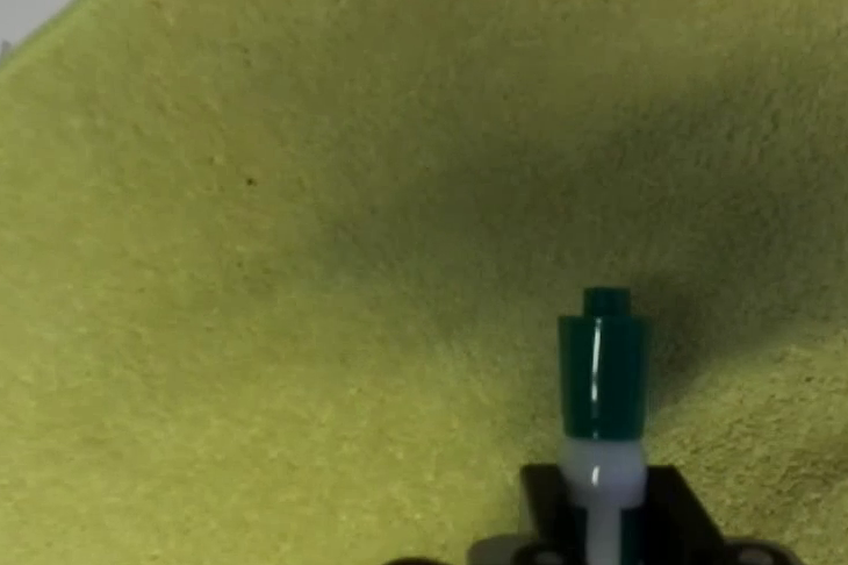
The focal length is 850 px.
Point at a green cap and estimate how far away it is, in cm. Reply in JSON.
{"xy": [602, 337], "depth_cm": 16.1}
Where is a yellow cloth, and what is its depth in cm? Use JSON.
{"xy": [152, 326], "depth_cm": 20.5}
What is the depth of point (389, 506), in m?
0.21
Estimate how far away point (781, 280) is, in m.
0.19
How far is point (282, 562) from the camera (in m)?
0.22
